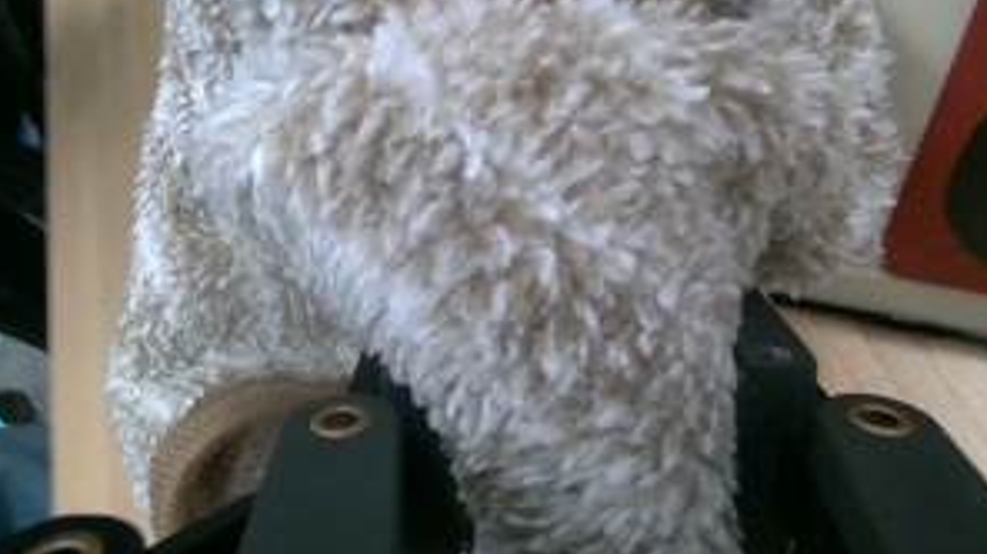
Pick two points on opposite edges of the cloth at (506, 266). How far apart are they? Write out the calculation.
Actual span ≈ 10.3 cm
Edge pixels: (135, 266), (868, 266)
Span in the image = 868 − 135 = 733 px
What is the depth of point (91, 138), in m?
0.29
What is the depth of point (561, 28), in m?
0.08
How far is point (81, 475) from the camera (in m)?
0.23
